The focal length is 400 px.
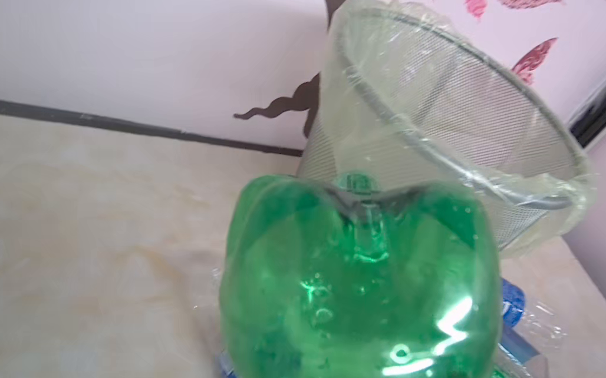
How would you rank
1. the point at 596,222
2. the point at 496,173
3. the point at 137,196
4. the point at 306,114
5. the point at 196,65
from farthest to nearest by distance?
1. the point at 596,222
2. the point at 306,114
3. the point at 196,65
4. the point at 137,196
5. the point at 496,173

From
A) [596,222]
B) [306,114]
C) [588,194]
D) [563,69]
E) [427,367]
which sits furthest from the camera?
[596,222]

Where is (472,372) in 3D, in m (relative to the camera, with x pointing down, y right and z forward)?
(0.034, 0.034, 0.076)

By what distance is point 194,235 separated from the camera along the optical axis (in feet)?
1.62

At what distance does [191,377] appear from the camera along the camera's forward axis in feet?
1.29

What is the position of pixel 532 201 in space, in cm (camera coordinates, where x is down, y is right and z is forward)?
(0.8, 16.1, 25.9)

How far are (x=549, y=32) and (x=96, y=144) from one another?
0.73 metres

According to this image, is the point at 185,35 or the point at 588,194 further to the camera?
the point at 185,35

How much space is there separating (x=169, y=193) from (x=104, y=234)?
0.293 feet

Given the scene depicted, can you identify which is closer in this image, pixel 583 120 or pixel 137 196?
pixel 137 196

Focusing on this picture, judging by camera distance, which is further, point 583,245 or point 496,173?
point 583,245

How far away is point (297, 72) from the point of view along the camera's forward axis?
0.60 metres

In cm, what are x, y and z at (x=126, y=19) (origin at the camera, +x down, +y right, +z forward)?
(-19.3, -20.9, 50.4)

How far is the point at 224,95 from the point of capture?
0.61 metres

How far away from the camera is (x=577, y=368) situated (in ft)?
1.85

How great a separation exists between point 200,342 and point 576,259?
29.32 inches

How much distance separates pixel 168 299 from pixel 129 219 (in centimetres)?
10.5

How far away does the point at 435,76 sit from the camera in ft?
1.52

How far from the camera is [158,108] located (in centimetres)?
59.6

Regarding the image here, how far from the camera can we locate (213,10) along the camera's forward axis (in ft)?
1.69

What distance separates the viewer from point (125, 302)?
1.369 feet

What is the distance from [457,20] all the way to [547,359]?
506 mm

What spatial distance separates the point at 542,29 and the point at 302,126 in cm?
44.6
